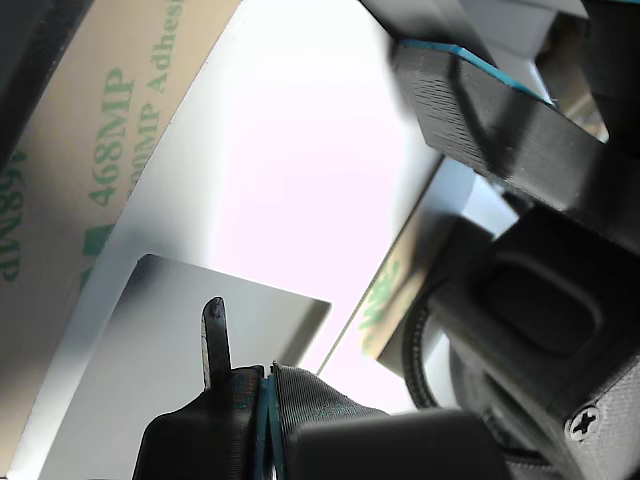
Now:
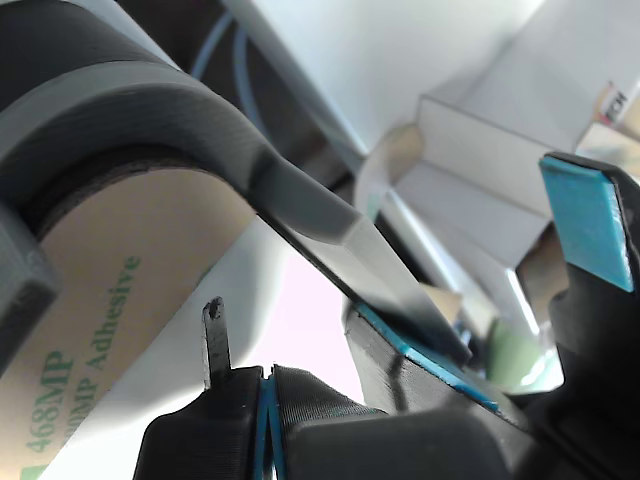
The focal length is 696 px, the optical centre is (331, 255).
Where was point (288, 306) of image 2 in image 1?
[337, 37]
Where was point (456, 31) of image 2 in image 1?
out of view
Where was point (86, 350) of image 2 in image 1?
[149, 70]
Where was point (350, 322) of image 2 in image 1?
[397, 59]
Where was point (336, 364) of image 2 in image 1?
[391, 112]
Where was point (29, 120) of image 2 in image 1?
out of view
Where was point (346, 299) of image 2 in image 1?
[389, 37]
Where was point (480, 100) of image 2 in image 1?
out of view
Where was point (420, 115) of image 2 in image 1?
out of view
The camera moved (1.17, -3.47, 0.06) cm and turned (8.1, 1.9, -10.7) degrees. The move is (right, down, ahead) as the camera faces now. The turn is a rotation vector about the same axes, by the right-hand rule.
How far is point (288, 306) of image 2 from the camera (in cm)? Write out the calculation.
In image 1: (337, 37)
Lens distortion: too large to triangulate
Depth by eye ≈ 13.9 cm
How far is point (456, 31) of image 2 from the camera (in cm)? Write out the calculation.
In image 1: out of view, so can't triangulate
Depth by eye ≈ 30.3 cm
